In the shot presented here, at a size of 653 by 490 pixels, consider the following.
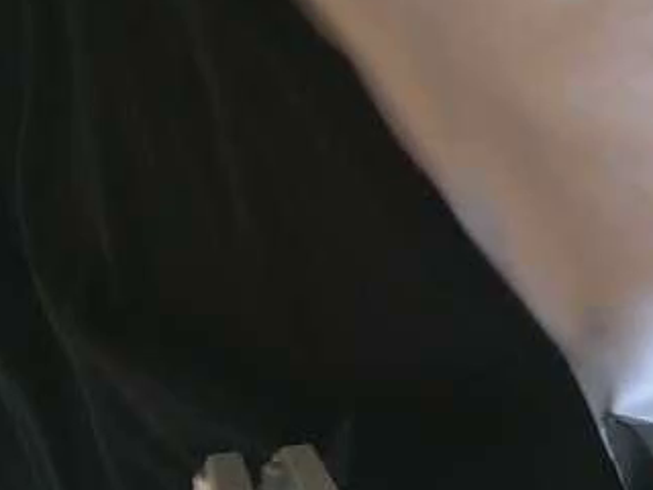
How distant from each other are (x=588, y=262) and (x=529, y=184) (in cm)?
2.9

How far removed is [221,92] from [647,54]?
0.499 feet

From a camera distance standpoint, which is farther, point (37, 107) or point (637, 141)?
point (37, 107)

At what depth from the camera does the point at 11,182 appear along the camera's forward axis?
339 mm

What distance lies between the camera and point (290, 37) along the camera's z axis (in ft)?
0.929

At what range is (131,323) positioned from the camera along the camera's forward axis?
31.8 cm

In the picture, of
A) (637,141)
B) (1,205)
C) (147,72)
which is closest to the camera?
(637,141)

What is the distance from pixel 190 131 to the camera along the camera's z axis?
0.285m

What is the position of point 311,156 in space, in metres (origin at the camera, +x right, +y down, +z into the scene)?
(-0.005, -0.030, 0.275)

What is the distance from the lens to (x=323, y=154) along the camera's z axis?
27.3cm

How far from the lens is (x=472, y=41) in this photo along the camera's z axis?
9.24 inches

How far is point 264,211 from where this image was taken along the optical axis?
286 mm

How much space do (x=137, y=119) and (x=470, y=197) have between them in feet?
0.392

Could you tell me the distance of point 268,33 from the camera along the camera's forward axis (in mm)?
287

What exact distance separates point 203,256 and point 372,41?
0.331 ft

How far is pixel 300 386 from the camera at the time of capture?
0.902ft

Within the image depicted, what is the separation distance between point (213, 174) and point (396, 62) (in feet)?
0.270

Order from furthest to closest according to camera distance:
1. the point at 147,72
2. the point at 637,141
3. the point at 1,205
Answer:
the point at 1,205
the point at 147,72
the point at 637,141

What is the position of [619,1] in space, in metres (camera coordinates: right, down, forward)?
(0.078, -0.066, 0.206)

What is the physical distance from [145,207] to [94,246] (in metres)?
0.032

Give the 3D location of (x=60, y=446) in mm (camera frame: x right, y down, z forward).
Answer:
(-107, 82, 342)

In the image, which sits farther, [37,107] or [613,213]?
[37,107]

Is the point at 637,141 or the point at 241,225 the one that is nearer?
the point at 637,141
